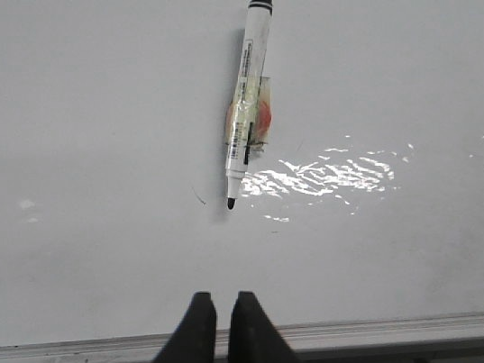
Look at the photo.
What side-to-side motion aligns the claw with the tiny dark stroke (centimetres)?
1.6 centimetres to the left.

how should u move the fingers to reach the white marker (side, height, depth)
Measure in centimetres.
1.8 centimetres to the right, 3.1 centimetres up, 18.8 centimetres forward.

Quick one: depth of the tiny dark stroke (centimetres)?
30.7 centimetres.

